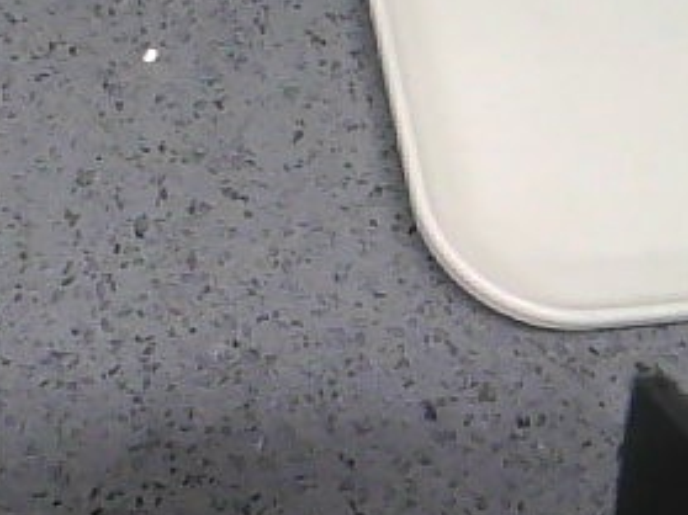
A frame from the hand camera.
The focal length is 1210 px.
From the lens, the point at (171, 35) is about 29 centimeters away.
The 3D distance between the point at (597, 427) and the point at (30, 215) comes to 13 centimeters.
From the look of it, the point at (588, 356) is 28 centimeters from the camera.
The z-distance from the camera to the point at (489, 193) is 29 centimeters.
Of the point at (634, 1) and the point at (265, 420), the one nearer the lens is the point at (265, 420).
Along the camera's viewing axis, the point at (30, 215) is 27 centimeters out.
Going straight from the point at (171, 35) to the point at (489, 193) covers 9 centimeters.
